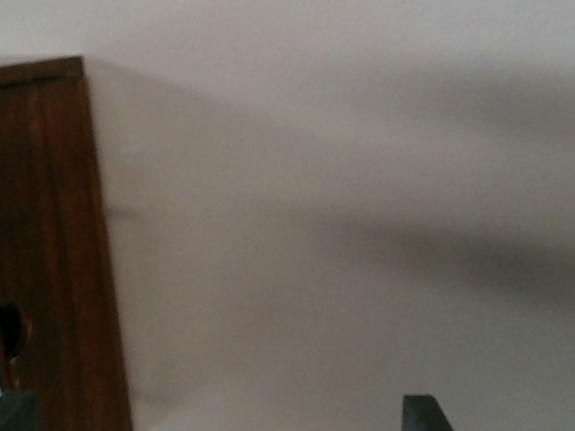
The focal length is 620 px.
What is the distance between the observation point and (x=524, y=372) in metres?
0.409

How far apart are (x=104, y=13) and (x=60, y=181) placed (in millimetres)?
128

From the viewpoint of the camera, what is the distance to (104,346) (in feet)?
1.722

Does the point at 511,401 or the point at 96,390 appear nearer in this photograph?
the point at 511,401

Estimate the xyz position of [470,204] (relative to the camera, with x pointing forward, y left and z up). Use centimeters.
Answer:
(38.5, -11.1, 0.7)

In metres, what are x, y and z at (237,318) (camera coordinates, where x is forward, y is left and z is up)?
(0.487, 0.039, -0.079)

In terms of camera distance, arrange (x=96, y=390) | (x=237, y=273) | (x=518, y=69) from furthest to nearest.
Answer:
1. (x=96, y=390)
2. (x=237, y=273)
3. (x=518, y=69)

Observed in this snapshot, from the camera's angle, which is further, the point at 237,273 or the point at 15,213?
the point at 237,273

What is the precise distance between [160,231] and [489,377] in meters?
0.260

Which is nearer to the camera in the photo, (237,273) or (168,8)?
(168,8)

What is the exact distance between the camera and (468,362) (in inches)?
16.63

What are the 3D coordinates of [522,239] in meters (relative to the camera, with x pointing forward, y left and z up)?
(0.380, -0.141, -0.014)

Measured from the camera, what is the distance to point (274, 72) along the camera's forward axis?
40.5 centimetres

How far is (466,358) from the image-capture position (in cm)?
42.2

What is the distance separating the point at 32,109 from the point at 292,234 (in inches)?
7.90

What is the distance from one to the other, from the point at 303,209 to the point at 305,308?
0.254 feet

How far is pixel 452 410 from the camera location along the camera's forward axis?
44.0cm

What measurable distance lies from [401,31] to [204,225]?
0.204 meters

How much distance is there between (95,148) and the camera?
486 mm

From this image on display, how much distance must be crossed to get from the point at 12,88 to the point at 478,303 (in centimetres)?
33.4

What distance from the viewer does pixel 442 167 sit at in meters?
0.384

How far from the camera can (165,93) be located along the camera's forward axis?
443 millimetres

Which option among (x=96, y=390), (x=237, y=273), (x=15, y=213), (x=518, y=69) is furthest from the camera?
(x=96, y=390)
